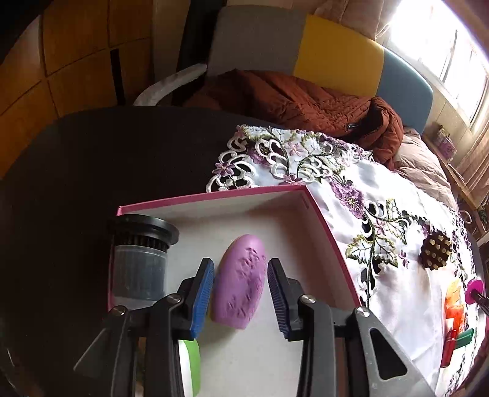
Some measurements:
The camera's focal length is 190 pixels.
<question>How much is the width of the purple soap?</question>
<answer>Approximately 31 mm.</answer>
